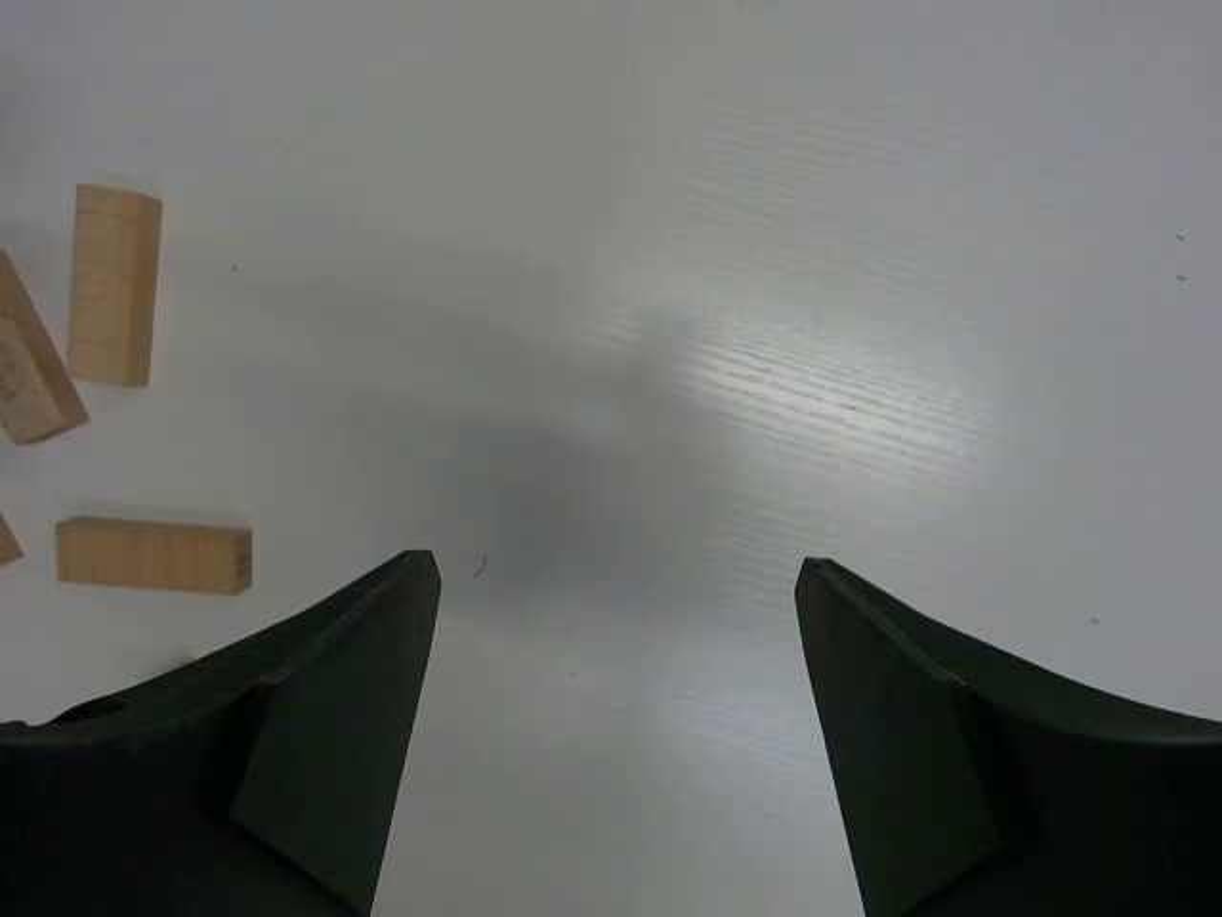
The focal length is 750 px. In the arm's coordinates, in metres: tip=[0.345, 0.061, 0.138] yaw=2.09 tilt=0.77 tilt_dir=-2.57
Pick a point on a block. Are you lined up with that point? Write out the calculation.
Block: pixel (117, 243)
Going straight down, the gripper lands at: (637, 487)
Error right in the picture ≈ -0.197 m
Error up in the picture ≈ 0.097 m
Picture right, in the arm's axes = (cos(yaw), sin(yaw)) = (cos(2.09), sin(2.09)) = (-0.496, 0.868)
Picture up, in the arm's axes = (-sin(yaw), cos(yaw)) = (-0.868, -0.496)
Move = error right × picture right + error up × picture up = -0.197 × (-0.496, 0.868) + 0.097 × (-0.868, -0.496) = (0.014, -0.219) m
New position = tip + move = (0.345, 0.061) + (0.014, -0.219) = (0.359, -0.158) m
Distance to move = √(0.014² + (-0.219)²) = 0.219 m
Lined up (within 0.02 m)? 0.219 ≥ 0.02, so no
